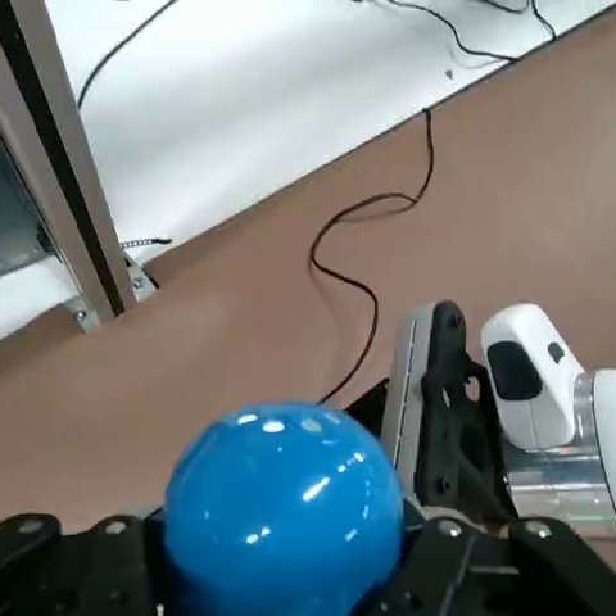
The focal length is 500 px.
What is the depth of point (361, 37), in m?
0.73
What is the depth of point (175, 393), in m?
0.45
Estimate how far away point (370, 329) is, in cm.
51.0
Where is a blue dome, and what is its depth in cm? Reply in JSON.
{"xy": [285, 506], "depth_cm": 10.2}
